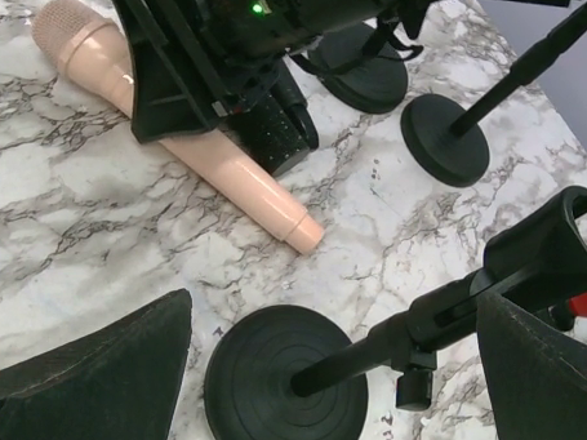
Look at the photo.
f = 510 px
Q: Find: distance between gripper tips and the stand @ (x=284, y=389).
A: 18.4 centimeters
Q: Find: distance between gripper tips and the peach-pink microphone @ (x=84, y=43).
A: 28.4 centimeters
